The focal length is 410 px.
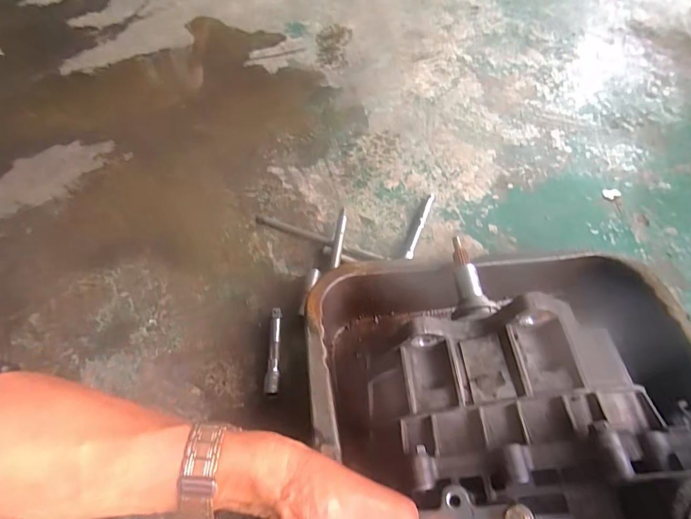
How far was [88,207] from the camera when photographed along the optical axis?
0.72 meters

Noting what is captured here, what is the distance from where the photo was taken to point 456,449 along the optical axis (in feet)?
1.08

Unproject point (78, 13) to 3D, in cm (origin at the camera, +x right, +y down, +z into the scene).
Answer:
(-85.3, -78.4, 130.5)

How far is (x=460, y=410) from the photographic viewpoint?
348mm

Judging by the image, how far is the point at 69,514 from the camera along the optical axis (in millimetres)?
217

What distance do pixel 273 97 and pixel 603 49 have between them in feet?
2.96

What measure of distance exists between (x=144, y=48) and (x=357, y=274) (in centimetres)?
102.8

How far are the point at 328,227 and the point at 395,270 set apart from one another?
0.21 meters

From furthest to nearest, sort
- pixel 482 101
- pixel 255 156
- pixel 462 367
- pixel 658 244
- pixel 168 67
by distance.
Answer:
pixel 168 67 > pixel 482 101 > pixel 255 156 > pixel 658 244 > pixel 462 367

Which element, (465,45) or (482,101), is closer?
(482,101)

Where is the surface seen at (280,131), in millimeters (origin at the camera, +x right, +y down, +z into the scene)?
(-136, -268, 856)

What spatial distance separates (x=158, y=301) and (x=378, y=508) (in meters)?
0.47

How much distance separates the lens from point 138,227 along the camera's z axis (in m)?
0.69

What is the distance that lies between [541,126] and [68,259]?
3.081ft

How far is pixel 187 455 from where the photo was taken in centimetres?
22.5

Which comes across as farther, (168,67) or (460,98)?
(168,67)

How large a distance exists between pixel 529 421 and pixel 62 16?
1.68m

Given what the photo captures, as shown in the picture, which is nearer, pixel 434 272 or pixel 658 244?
pixel 434 272

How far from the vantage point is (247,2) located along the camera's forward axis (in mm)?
1296

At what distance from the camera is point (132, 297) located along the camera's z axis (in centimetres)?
60.0

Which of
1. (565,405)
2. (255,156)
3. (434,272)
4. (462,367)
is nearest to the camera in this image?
(565,405)

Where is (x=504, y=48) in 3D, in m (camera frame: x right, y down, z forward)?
(0.430, -0.570, 1.105)

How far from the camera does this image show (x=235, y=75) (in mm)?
1042
